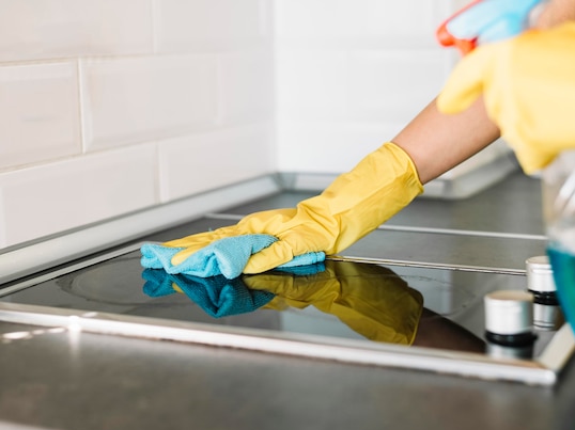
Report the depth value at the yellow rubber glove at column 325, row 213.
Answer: 1.40 meters
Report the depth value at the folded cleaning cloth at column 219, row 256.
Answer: 1.30 meters
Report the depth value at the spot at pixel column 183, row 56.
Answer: 1.61 meters
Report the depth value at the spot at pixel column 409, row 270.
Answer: 1.35 meters
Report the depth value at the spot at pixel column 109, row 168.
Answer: 1.48 meters
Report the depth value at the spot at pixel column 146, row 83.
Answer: 1.54 meters
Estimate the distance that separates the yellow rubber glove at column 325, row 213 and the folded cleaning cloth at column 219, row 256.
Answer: 0.15 meters
